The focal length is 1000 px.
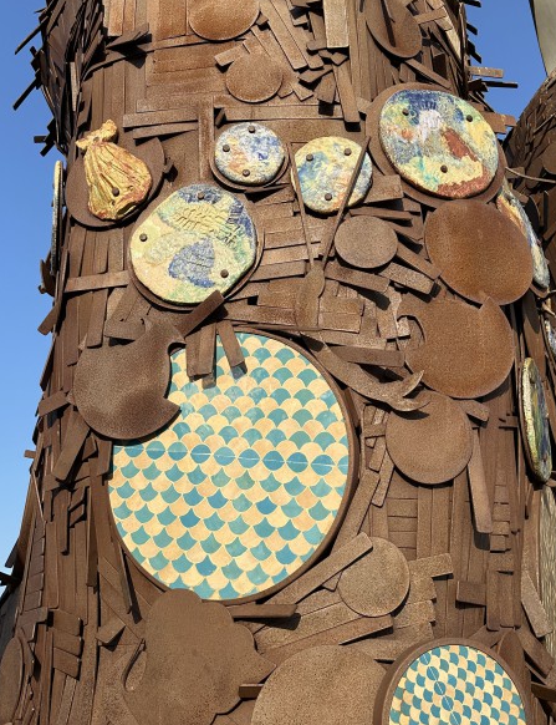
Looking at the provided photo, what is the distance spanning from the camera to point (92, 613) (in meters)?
5.61

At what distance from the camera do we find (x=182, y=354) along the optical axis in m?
5.92

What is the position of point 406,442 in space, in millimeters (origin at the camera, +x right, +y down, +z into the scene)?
(740, 463, 5761)

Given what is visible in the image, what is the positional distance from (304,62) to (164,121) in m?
1.01

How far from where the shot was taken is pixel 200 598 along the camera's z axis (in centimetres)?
538

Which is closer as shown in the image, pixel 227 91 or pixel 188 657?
pixel 188 657

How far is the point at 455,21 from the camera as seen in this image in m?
7.98

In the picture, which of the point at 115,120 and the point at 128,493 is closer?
the point at 128,493

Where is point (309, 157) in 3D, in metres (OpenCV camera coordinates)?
(0.20, -1.30, 6.32)

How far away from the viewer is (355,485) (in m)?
5.61

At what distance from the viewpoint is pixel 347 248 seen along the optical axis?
6.10 meters

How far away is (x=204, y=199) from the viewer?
6.25 m

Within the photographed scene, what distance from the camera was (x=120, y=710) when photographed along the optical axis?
5289 millimetres

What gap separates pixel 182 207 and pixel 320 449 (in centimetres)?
178

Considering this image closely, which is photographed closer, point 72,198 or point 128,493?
point 128,493

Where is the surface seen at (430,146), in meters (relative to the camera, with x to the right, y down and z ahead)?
(1.02, -1.44, 6.60)

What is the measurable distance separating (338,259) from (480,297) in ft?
3.12

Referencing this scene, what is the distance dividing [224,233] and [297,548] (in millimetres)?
1975

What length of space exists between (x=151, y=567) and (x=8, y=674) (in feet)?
4.13

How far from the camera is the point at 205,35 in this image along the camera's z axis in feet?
22.1

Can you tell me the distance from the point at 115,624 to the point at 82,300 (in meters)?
2.07
